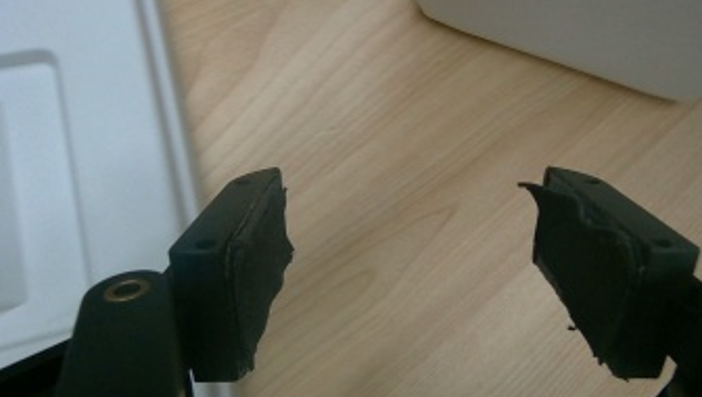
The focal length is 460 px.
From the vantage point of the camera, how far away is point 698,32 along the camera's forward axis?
6.97 inches

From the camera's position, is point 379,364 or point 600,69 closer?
point 379,364

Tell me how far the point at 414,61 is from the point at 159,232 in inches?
5.58

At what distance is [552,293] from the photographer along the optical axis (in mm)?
204

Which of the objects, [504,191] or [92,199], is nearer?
[92,199]

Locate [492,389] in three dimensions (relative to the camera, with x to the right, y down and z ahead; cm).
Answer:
(6.2, 8.4, 19.3)

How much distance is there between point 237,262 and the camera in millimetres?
78

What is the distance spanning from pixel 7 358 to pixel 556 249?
0.642 feet

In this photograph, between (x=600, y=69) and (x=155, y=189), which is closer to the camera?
(x=155, y=189)

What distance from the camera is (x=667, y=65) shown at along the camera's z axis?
0.662 ft

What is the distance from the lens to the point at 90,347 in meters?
0.063

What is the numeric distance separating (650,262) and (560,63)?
0.612ft

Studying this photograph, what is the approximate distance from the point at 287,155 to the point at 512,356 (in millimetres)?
137

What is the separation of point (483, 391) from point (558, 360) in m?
0.038

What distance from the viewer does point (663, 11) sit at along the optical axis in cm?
17.3

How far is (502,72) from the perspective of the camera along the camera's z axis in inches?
8.99

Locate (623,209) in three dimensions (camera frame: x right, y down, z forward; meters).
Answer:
(0.052, 0.002, 0.082)

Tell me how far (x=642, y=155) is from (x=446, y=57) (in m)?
0.113

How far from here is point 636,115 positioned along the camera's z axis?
0.228 meters

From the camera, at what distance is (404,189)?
211 mm

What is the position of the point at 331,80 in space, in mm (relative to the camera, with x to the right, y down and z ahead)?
(-9, -57, 221)
